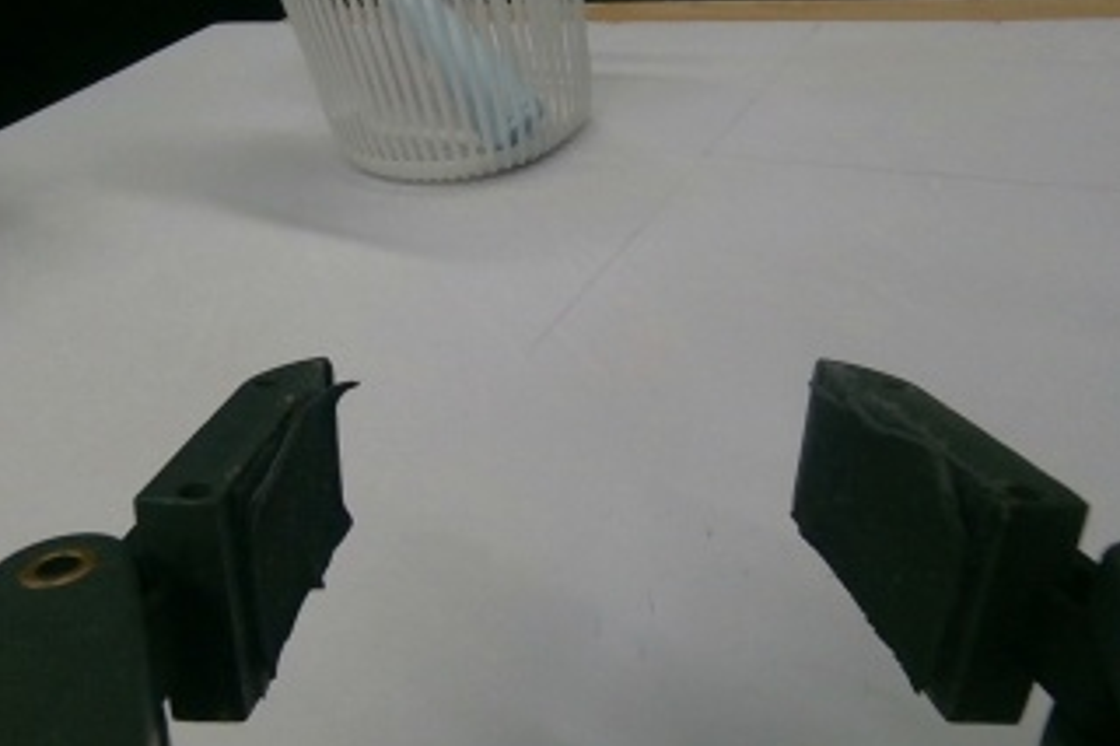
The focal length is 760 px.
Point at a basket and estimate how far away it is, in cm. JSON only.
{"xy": [446, 50], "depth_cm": 29.4}
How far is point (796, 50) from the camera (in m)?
0.366
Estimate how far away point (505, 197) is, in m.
0.311
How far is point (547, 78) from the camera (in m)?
0.314
